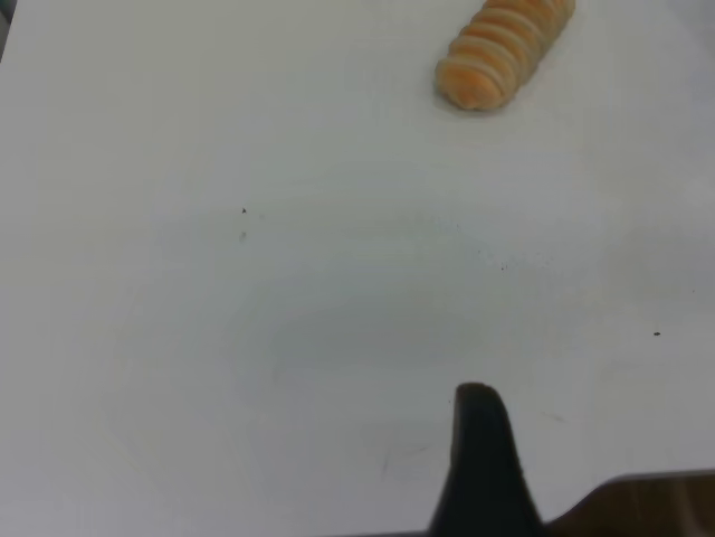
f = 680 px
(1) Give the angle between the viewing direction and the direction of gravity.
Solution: 28 degrees.
